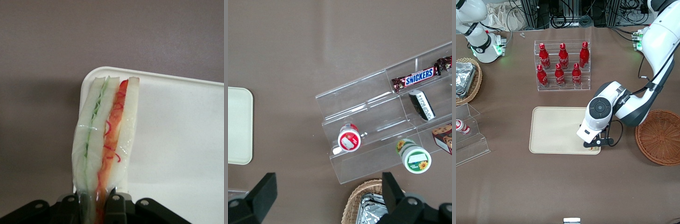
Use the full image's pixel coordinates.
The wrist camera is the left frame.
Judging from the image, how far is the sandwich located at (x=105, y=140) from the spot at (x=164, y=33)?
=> 176 millimetres
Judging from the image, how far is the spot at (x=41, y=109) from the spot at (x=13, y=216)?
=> 194 millimetres
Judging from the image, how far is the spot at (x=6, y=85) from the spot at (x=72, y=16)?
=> 138 millimetres
